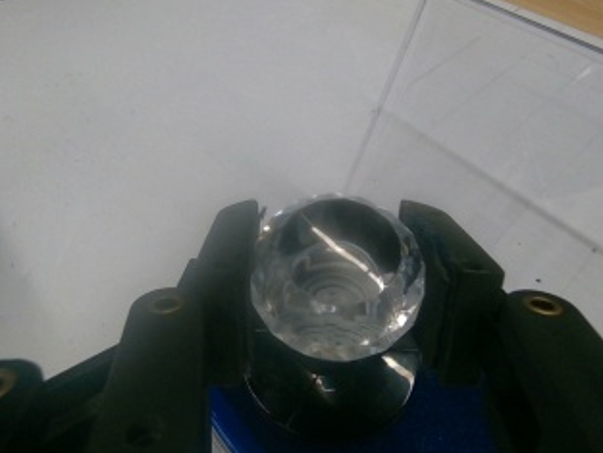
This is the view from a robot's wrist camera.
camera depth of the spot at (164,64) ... 0.251 m.
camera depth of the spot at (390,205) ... 0.187 m.
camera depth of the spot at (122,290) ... 0.164 m.
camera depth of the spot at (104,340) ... 0.152 m.
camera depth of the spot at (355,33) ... 0.268 m.
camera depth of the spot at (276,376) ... 0.093 m.
